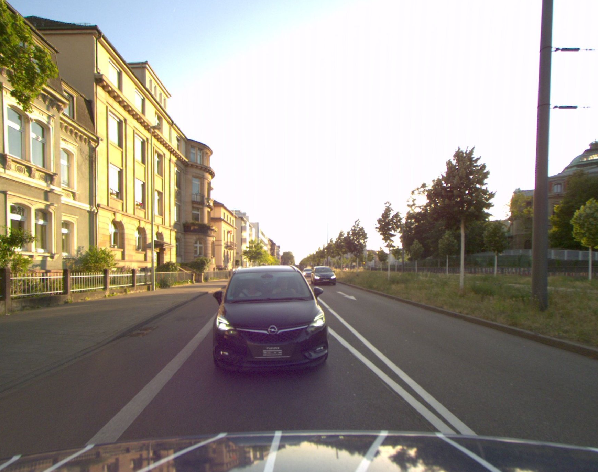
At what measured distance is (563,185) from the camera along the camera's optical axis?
6954 centimetres

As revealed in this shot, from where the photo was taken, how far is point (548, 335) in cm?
646

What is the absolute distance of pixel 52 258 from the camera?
13.7 m

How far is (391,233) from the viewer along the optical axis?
76.0ft

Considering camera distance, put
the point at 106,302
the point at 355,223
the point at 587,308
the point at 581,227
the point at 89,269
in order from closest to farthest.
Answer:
the point at 587,308
the point at 106,302
the point at 89,269
the point at 581,227
the point at 355,223

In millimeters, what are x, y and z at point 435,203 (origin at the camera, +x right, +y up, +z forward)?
(5632, 1278, 13774)

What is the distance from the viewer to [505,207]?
6384 centimetres

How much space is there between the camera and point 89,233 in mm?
18522

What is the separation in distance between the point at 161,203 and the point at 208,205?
920 cm

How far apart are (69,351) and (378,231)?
20103 millimetres

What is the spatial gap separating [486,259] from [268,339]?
6636 cm

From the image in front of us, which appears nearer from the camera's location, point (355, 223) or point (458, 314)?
point (458, 314)

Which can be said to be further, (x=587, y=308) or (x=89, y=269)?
(x=89, y=269)

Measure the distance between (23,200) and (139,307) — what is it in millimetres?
6599

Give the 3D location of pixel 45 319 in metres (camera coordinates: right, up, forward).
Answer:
(-7.68, -2.52, 8.73)

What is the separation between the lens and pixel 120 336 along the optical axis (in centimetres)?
726

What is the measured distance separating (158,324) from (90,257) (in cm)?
1240

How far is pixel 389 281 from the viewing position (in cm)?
2214

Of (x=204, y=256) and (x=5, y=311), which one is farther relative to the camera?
(x=204, y=256)

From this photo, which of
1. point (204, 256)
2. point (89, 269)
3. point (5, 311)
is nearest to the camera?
point (5, 311)

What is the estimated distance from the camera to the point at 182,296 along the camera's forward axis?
53.9 ft

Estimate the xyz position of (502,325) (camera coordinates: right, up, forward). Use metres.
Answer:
(4.74, -2.14, 7.45)

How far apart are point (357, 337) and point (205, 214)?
3397cm
